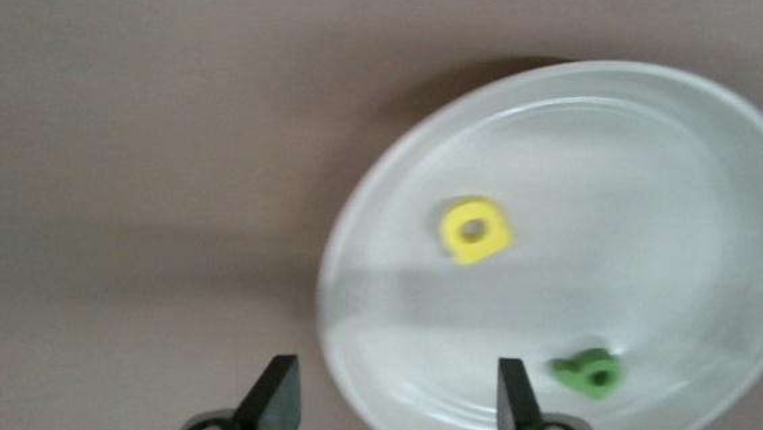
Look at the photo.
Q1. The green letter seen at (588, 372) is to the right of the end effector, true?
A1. Yes.

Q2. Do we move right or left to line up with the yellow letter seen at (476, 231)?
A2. right

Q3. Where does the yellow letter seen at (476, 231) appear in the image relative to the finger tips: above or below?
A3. Above.

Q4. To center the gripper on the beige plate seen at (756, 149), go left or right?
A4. right

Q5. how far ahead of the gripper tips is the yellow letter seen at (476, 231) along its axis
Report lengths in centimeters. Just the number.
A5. 5.3

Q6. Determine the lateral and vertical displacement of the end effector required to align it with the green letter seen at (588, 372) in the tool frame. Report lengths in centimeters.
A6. 8.4 to the right, then 3.4 down

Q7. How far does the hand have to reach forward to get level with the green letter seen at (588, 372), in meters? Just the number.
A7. 0.078

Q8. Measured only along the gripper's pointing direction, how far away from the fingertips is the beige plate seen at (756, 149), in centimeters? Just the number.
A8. 3.7

